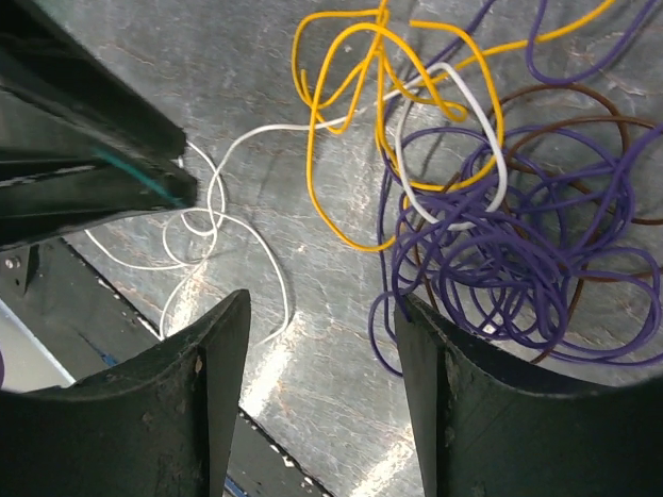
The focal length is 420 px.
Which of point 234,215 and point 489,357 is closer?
point 489,357

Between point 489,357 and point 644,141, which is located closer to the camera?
point 489,357

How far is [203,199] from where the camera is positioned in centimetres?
23.9

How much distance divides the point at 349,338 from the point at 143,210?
117 millimetres

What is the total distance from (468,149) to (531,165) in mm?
24

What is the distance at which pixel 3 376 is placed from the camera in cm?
41.9

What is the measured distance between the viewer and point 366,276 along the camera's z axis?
20.2cm

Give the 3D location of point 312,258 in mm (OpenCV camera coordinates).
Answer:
(-10, 5, 213)

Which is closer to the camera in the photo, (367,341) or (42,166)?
(42,166)

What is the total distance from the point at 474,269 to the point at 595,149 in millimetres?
60

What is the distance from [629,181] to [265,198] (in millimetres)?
156

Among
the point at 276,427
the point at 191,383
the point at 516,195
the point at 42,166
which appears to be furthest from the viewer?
the point at 276,427

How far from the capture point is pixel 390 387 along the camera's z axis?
21.1cm

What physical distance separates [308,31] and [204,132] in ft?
0.262

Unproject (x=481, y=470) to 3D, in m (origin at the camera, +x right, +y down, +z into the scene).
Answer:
(0.025, 0.038, 0.070)

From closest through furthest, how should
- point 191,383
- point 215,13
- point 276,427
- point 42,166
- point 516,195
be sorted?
point 191,383 → point 42,166 → point 516,195 → point 215,13 → point 276,427

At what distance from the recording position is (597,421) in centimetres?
4.4

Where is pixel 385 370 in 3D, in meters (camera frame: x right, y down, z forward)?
(0.027, 0.062, 0.210)

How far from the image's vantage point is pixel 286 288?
226 millimetres

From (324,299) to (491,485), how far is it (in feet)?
0.494

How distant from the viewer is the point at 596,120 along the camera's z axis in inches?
5.60

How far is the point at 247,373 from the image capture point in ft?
0.846

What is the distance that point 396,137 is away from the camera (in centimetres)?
17.3
